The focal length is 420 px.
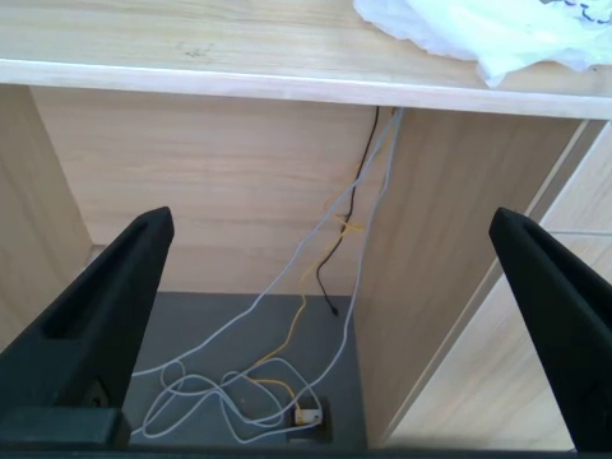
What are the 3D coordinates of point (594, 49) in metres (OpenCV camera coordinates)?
(0.219, -0.137, 0.321)

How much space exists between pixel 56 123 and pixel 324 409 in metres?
0.924

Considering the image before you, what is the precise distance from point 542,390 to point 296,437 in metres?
0.598

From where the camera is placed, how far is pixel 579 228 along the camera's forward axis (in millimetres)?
426

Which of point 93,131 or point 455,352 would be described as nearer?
point 455,352

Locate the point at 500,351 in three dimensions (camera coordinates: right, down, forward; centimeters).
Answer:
(28.2, 17.6, 60.7)

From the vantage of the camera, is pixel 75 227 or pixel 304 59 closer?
pixel 304 59

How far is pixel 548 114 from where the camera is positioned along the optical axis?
1.055ft

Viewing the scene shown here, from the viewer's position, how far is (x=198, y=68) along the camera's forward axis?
0.981 feet

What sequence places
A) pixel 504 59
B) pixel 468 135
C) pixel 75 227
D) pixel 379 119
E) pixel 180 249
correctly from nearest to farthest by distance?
1. pixel 504 59
2. pixel 468 135
3. pixel 379 119
4. pixel 75 227
5. pixel 180 249

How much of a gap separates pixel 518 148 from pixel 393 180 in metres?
0.449

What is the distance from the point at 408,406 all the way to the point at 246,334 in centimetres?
57.1

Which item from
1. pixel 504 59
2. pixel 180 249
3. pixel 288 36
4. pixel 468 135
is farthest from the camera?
pixel 180 249

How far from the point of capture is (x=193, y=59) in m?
0.310

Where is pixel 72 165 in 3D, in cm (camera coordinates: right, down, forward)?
(-53.4, -14.7, 96.3)

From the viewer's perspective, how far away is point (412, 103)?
0.316 metres

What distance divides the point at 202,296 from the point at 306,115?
0.675 m

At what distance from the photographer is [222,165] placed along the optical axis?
0.968 meters

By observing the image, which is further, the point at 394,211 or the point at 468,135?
the point at 394,211

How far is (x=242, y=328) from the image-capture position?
1.226 meters

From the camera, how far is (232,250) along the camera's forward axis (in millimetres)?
1168

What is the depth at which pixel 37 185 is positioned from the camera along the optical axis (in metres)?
0.873

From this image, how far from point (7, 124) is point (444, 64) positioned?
792mm
